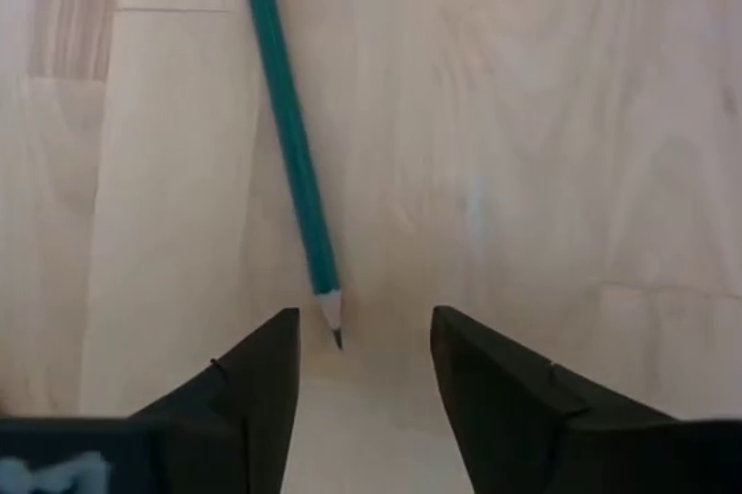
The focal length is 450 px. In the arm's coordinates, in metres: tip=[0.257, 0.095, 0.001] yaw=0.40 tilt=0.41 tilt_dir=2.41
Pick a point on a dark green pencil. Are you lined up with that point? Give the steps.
Dark green pencil: at (267, 19)
Spot straight below the gripper: (367, 319)
Gap right in the picture ≈ -0.027 m
Gap up in the picture ≈ 0.081 m
Picture right, in the arm's axes = (cos(yaw), sin(yaw)) = (cos(0.40), sin(0.40)) = (0.921, 0.389)
Picture up, in the arm's axes = (-sin(yaw), cos(yaw)) = (-0.389, 0.921)
Move = gap right × picture right + gap up × picture up = -0.027 × (0.921, 0.389) + 0.081 × (-0.389, 0.921) = (-0.056, 0.064) m
Goal = tip + move = (0.257, 0.095) + (-0.056, 0.064) = (0.201, 0.159) m
Length of the move = √((-0.056)² + 0.064²) = 0.085 m
Lined up (within 0.02 m)? 0.085 ≥ 0.02, so no
